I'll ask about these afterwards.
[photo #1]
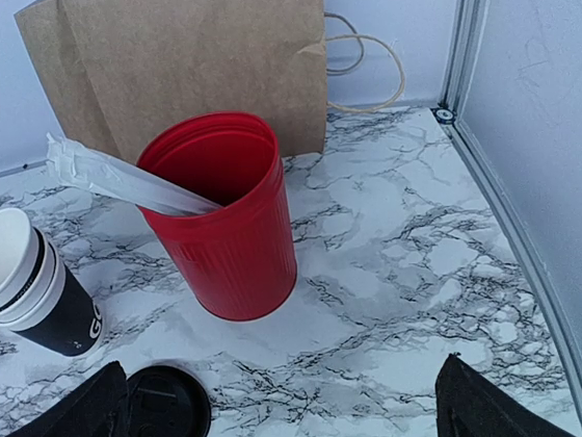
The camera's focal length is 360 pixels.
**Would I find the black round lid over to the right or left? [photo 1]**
left

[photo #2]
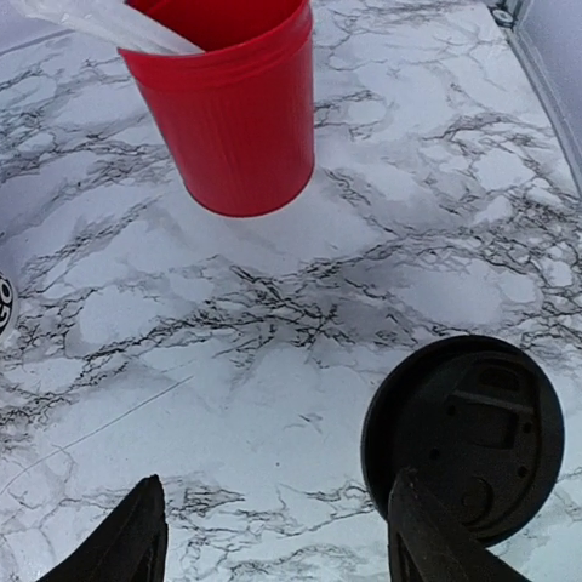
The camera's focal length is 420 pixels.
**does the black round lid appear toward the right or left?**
right

